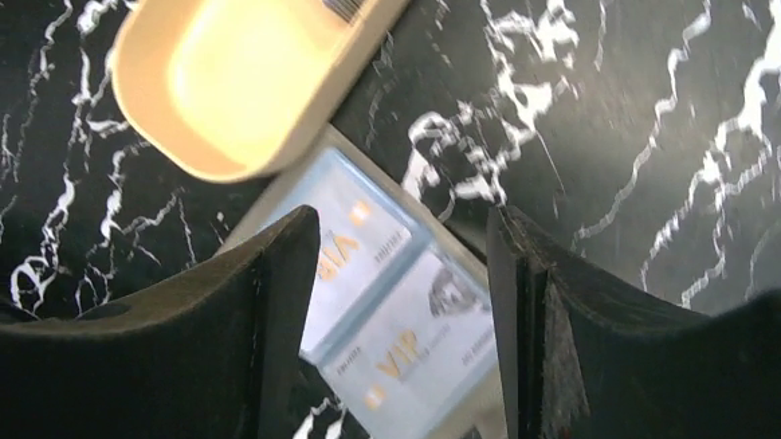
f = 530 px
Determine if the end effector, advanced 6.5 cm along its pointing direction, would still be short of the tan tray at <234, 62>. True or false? True.
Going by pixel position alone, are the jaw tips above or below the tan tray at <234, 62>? Below.
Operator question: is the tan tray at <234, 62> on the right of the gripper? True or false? False.
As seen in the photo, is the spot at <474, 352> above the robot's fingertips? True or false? False.
